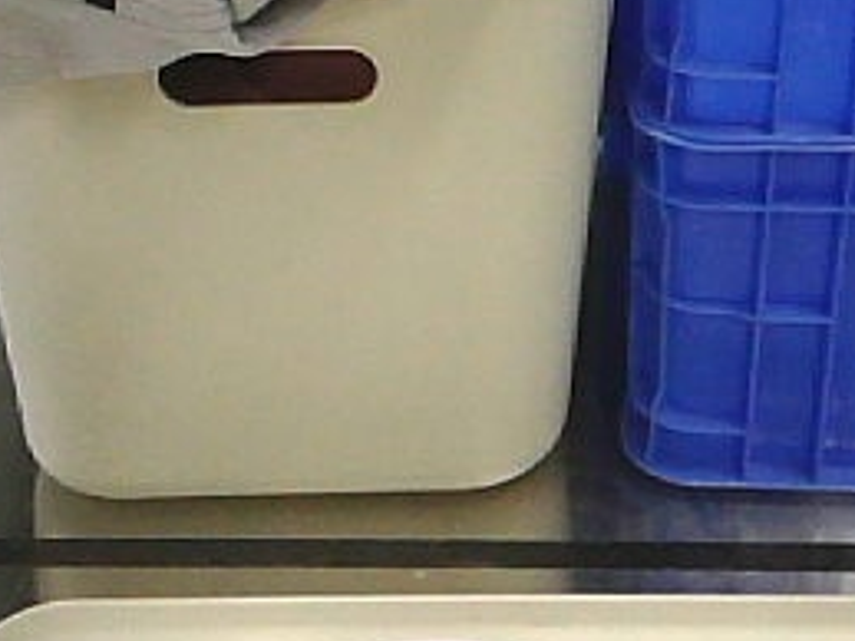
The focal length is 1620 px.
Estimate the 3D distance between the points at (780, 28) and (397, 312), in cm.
17.9
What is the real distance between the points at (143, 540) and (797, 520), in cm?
26.7
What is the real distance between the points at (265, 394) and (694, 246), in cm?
17.7
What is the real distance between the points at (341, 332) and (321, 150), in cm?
7.9
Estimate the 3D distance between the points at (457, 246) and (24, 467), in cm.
22.5
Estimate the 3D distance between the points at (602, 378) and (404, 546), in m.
0.130
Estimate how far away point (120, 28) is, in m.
0.469
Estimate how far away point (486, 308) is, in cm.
62.2
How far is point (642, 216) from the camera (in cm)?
65.6
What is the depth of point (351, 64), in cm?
58.3
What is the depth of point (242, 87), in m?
0.588
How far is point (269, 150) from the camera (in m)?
0.589
